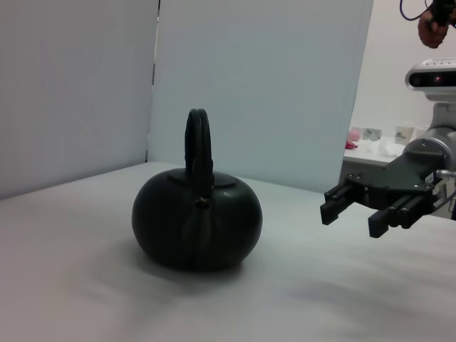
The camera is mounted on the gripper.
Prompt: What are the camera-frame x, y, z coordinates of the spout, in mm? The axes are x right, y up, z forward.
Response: (-23, -52, 382)

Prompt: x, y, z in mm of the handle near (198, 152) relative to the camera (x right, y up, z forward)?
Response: (-22, 18, 391)

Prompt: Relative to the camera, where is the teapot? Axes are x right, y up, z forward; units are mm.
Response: (-23, -39, 376)

